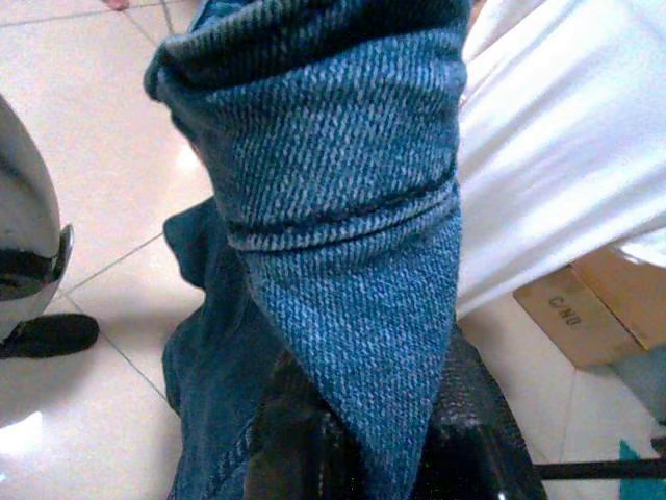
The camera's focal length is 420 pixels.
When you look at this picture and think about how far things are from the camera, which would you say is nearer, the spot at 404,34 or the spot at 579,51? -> I'd say the spot at 404,34.
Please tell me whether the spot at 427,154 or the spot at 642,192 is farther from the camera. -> The spot at 642,192 is deeper.
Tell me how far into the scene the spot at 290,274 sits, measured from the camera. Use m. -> About 0.059 meters.
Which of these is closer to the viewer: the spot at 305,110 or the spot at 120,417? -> The spot at 305,110 is nearer.
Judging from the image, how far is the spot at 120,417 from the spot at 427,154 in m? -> About 0.729 meters.
